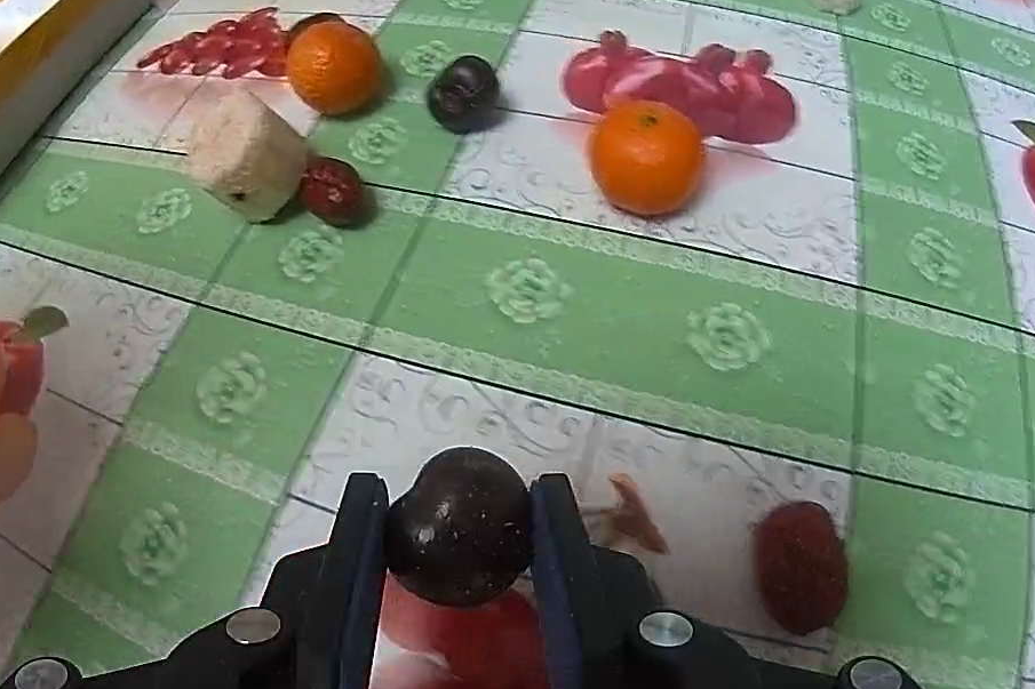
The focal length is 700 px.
Is one of the oranges less than 20 mm wide from edge to edge?
[1] Yes
[2] No
Answer:
2
Which way, left or right, should the dark plum be dragged across the image to reach one of the oranges?
[1] left
[2] right
Answer:
2
quick depth q: does the dark plum need to go farther from the cam or closer to the cam to get to the oranges?
[1] closer
[2] farther
Answer:
2
Starting from the dark plum, which way in the image do you go to reach the oranges: up or down?
[1] down
[2] up
Answer:
2
